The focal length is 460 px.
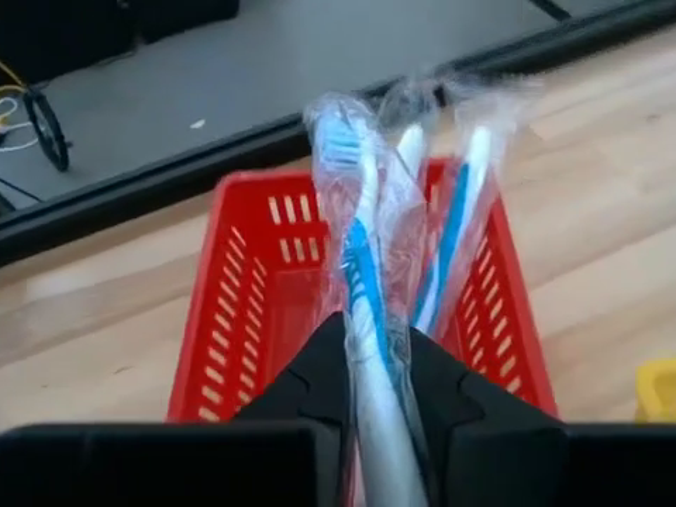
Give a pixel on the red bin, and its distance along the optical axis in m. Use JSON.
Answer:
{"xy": [257, 310], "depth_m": 0.201}

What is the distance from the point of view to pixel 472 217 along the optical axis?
0.541 feet

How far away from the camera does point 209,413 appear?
0.152m

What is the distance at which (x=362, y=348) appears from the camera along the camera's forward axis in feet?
0.302

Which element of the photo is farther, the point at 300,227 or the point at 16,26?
the point at 16,26

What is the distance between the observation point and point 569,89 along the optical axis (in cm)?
28.7

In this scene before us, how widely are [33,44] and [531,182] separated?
218.1 centimetres

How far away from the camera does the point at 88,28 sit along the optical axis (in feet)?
6.060

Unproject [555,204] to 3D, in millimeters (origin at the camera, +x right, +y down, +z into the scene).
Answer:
(111, -25, 237)

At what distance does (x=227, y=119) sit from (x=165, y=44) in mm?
670

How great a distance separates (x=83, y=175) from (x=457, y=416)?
177.0 centimetres

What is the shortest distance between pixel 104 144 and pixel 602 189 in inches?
69.08

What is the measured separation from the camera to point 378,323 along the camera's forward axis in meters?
0.098

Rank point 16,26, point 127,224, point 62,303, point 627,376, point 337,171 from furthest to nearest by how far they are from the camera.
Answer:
1. point 16,26
2. point 127,224
3. point 62,303
4. point 627,376
5. point 337,171

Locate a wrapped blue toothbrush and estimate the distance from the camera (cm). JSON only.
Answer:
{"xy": [361, 268], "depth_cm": 11.5}

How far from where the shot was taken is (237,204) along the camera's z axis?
0.194 meters

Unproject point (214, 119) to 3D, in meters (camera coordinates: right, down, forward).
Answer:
(-0.453, -0.493, 1.660)

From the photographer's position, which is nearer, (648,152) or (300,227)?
(300,227)

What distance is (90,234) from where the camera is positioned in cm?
26.1
